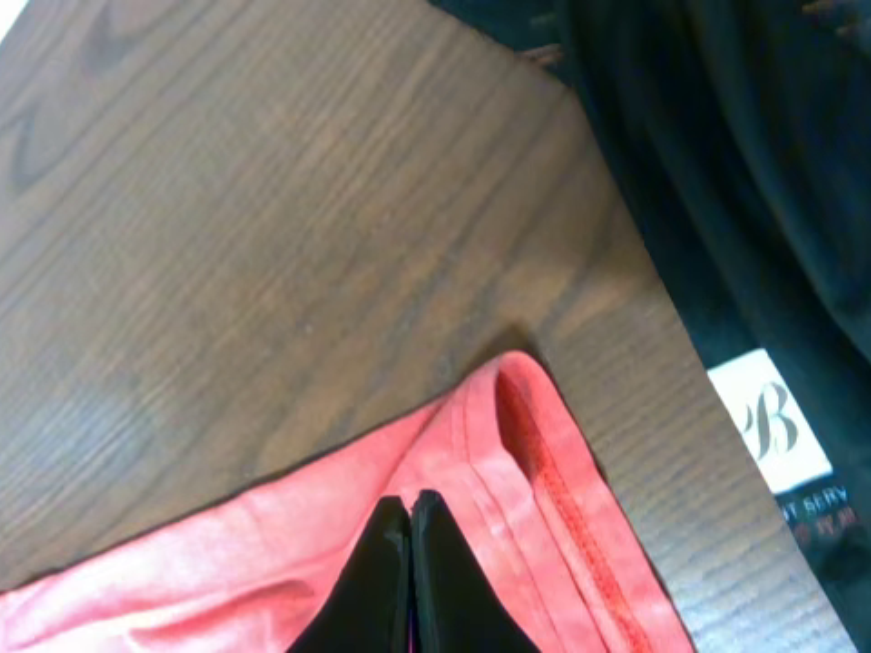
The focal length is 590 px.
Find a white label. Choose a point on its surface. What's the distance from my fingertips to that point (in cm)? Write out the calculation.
Where the fingertips would meet: pixel (405, 540), depth ≈ 9.5 cm
White label: pixel (775, 427), depth ≈ 16.1 cm
Forward = object depth - fingertip depth = 16.1 - 9.5 = 6.6 cm
Right of the fingertips ≈ 10.2 cm
Down from the fingertips ≈ -0.6 cm
Straight-line distance = √(forward² + right² + down²) = √(6.6² + 10.2² + (-0.6)²) = 12.2 cm
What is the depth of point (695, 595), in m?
0.169
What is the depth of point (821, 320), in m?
0.153
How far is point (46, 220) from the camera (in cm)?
33.0
